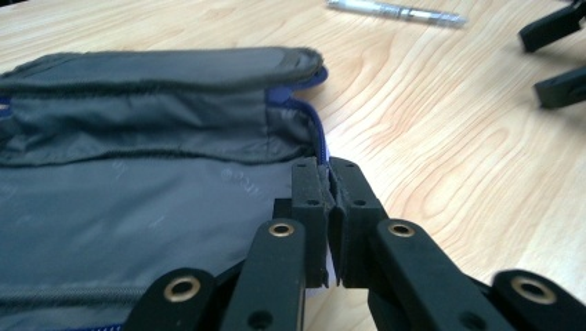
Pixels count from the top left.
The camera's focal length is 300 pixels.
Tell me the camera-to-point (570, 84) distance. 20.3 centimeters.
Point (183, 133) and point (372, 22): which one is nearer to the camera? Point (183, 133).
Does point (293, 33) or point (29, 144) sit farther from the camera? Point (293, 33).
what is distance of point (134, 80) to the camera 19.0 centimeters.
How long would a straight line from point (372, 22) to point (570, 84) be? 18.1 centimeters.
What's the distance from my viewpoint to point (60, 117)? 19.7 centimeters.
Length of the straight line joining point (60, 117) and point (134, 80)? 5.8 centimeters.
